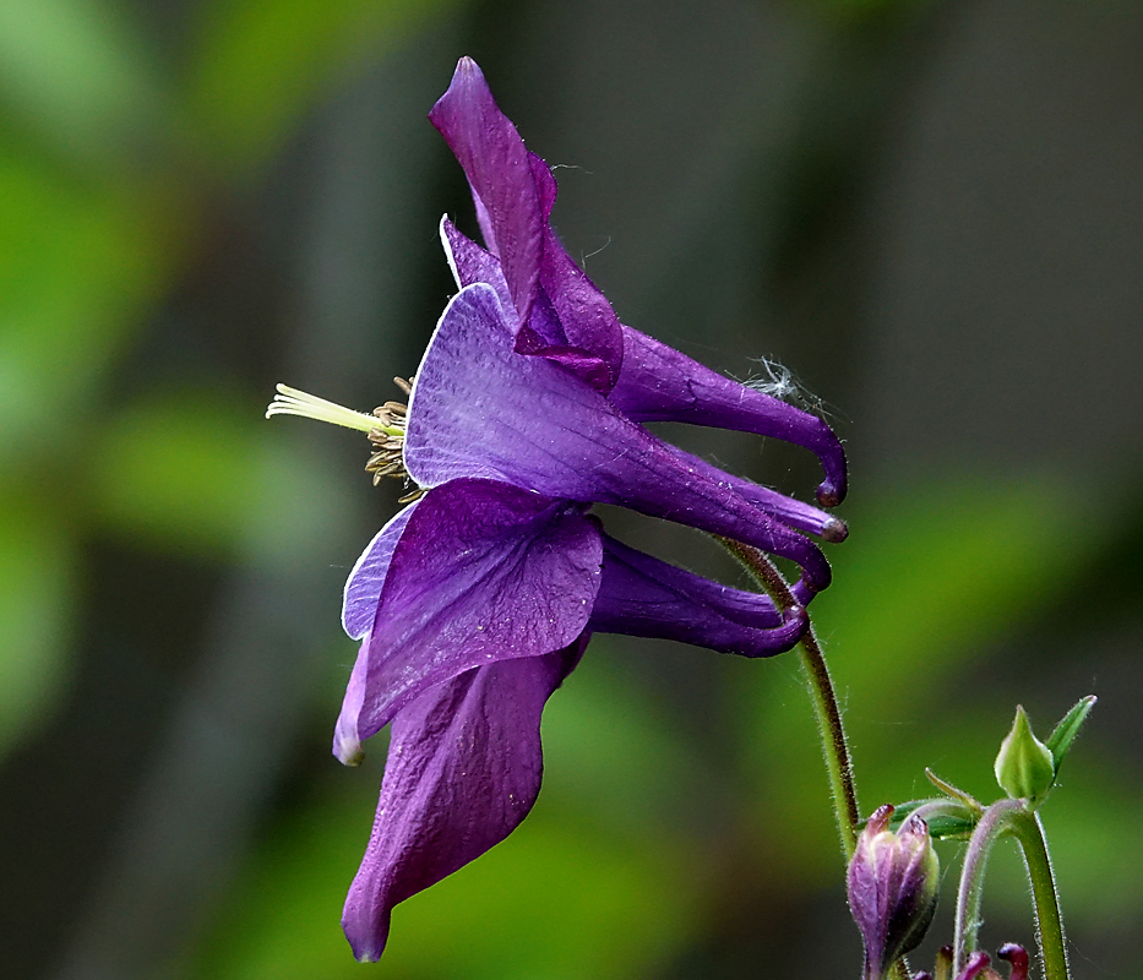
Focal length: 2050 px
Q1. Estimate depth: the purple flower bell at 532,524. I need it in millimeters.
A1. approximately 118 millimeters

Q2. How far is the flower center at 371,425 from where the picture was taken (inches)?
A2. approximately 5.1 inches

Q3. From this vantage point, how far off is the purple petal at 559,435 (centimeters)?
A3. approximately 11.4 centimeters

